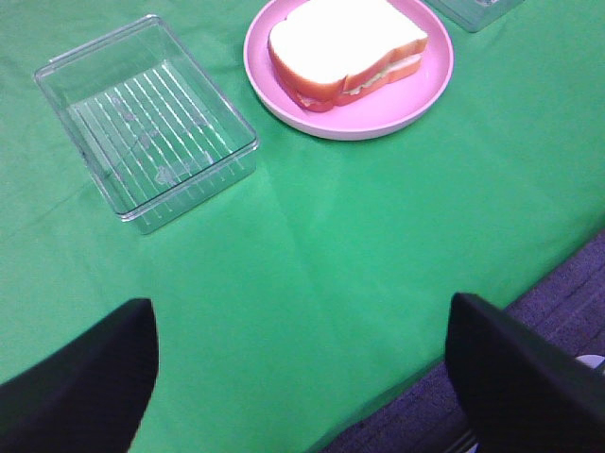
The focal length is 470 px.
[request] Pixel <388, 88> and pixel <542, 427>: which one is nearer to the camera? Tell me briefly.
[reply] Pixel <542, 427> is nearer the lens.
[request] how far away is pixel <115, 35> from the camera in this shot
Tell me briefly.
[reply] I'd estimate 458 mm.
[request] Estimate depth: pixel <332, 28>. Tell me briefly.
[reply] Approximately 455 mm.
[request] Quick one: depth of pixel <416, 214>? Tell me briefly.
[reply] Pixel <416, 214> sits about 418 mm away.
